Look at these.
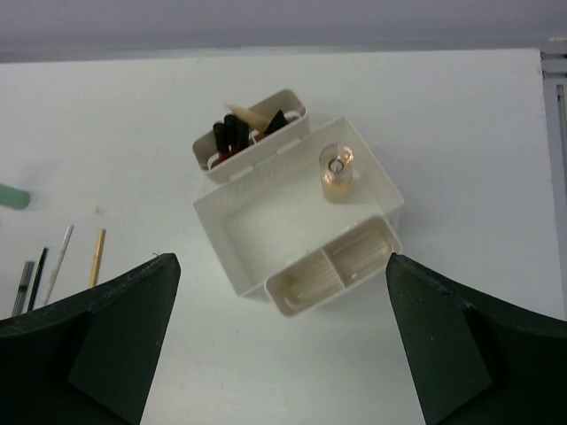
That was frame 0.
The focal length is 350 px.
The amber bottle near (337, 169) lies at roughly 37.0 centimeters from the camera.
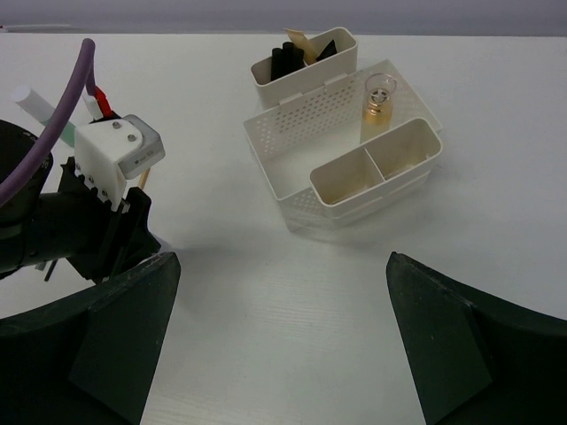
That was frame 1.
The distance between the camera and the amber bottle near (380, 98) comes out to 40.0 centimeters.
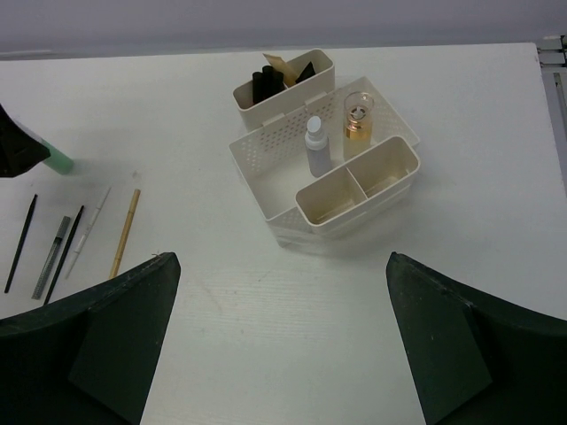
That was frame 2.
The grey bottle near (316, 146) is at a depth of 43.0 centimeters.
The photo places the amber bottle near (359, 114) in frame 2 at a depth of 41.3 centimeters.
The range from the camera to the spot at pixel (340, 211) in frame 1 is 34.9 centimeters.
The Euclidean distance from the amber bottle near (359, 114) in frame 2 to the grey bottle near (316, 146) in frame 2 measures 6.2 centimeters.
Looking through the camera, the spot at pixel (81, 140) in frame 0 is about 54.4 centimeters away.
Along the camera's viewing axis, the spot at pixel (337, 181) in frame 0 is 37.7 centimeters out.
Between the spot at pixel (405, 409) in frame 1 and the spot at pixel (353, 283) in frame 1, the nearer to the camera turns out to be the spot at pixel (405, 409) in frame 1.
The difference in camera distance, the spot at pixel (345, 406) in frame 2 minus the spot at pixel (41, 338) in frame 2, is 32.4 centimeters.
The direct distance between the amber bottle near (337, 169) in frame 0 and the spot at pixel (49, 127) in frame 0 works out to 48.2 centimeters.
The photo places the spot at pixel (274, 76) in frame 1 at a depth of 42.1 centimeters.
